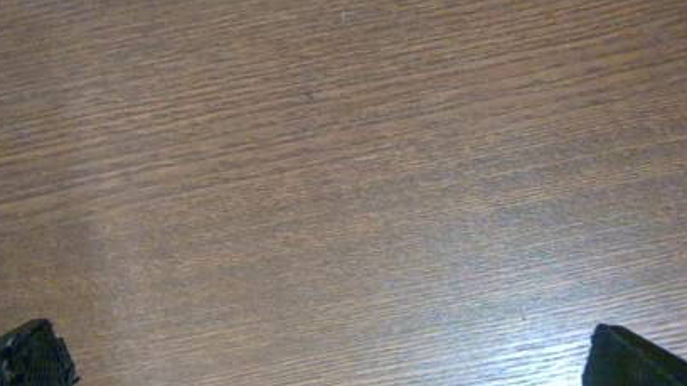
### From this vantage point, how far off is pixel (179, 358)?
Roughly 0.262 m.

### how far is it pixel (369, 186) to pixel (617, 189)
Somewhere around 0.112 m.

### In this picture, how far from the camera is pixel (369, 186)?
Roughly 0.254 m from the viewpoint.

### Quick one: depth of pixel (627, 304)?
Looks like 0.255 m.

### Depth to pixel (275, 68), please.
It's about 0.252 m away.

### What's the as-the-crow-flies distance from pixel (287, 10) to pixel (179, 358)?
Looks like 0.172 m.

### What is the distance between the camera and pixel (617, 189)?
It's roughly 0.252 m from the lens.

